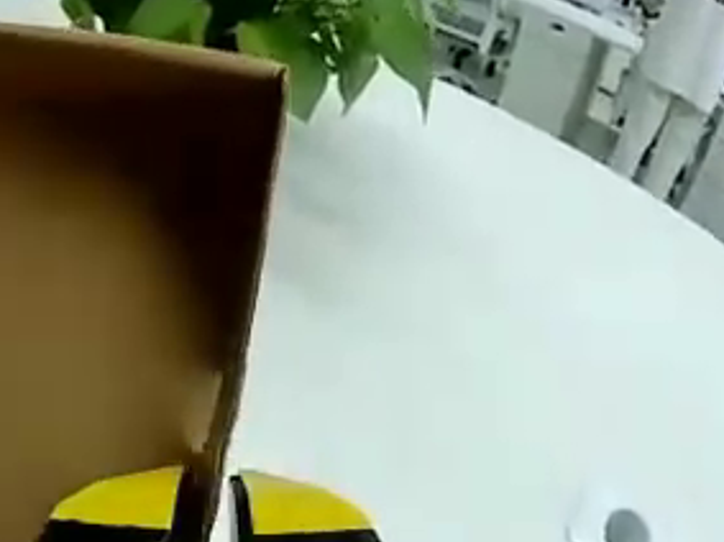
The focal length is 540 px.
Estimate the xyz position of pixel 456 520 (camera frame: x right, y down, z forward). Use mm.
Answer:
(60, 138, 280)

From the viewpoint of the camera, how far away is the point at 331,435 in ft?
0.99

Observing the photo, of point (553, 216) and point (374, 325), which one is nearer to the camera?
point (374, 325)

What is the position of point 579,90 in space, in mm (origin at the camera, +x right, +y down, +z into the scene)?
(1252, -930, 2714)

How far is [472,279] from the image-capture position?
45.7 centimetres

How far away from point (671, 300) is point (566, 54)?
247.8cm

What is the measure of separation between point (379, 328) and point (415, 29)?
0.726 feet

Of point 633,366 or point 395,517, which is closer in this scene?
point 395,517

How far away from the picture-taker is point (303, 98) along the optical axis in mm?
381

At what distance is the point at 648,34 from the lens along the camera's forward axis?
208.7cm

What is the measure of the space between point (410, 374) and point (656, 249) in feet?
1.44

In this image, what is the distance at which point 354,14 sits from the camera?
36.7 centimetres

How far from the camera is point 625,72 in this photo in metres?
2.51

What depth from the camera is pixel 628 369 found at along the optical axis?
420mm

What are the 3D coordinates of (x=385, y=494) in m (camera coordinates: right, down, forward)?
(0.018, 0.122, 0.281)

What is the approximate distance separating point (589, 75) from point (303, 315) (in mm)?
2904

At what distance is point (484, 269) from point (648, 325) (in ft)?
0.61

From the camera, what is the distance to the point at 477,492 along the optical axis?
0.977 ft

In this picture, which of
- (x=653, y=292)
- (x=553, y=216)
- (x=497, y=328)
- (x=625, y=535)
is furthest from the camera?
(x=553, y=216)

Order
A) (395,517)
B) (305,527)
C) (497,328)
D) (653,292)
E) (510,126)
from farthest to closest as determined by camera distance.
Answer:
(510,126) → (653,292) → (497,328) → (395,517) → (305,527)

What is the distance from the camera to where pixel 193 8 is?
0.27 meters

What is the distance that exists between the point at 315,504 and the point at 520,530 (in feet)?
0.79

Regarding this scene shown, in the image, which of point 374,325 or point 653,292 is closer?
point 374,325
